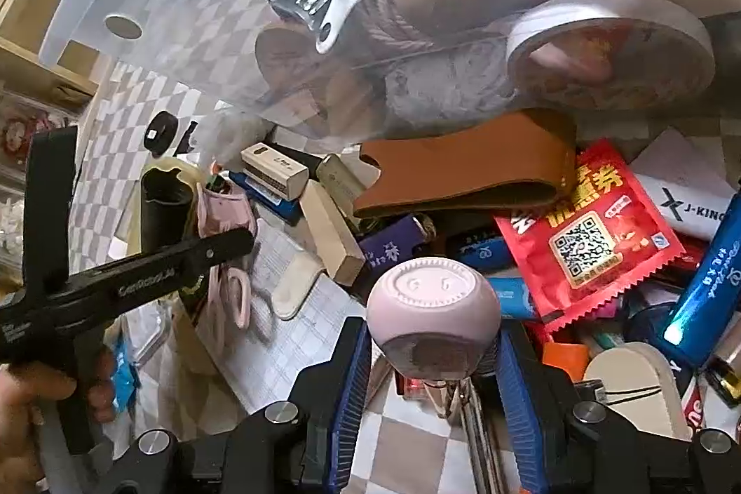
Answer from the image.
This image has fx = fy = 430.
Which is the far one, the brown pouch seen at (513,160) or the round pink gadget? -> That's the brown pouch.
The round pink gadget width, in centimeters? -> 3.4 cm wide.
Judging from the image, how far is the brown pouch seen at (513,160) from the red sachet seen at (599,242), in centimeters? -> Straight line: 4.9 cm.
